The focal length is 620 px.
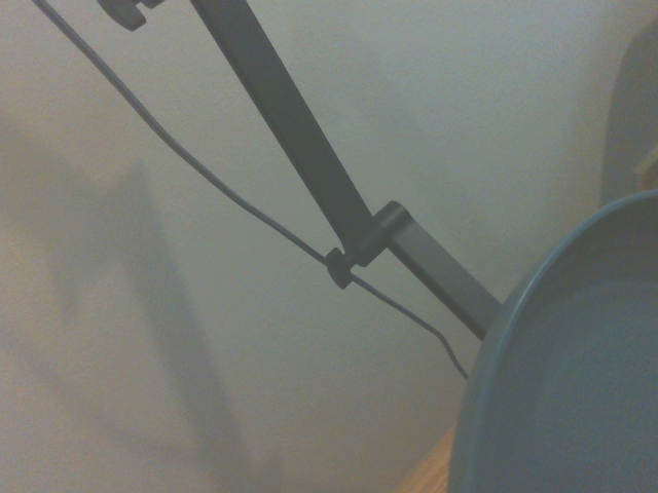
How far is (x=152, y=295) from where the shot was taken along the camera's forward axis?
533 millimetres

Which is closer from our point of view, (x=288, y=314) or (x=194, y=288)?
(x=194, y=288)

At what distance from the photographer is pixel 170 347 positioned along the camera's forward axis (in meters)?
0.560

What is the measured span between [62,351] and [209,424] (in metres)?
0.173

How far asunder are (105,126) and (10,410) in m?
0.233

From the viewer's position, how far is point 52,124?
44.7 centimetres

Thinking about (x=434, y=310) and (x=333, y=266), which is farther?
(x=434, y=310)

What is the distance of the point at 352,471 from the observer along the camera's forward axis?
30.25 inches

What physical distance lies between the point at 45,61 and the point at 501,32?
19.04 inches

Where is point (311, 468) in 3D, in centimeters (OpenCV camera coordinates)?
(-2.1, 25.7, 72.2)

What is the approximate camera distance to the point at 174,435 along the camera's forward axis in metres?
0.592

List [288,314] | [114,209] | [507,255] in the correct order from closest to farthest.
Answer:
[114,209] < [288,314] < [507,255]

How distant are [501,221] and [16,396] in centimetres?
58.6

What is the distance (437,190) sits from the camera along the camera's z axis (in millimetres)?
720

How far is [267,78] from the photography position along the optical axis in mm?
403

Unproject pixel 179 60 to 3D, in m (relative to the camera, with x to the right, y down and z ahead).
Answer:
(-0.116, -0.144, 0.485)

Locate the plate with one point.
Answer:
(576, 381)

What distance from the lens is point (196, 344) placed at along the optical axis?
576 mm
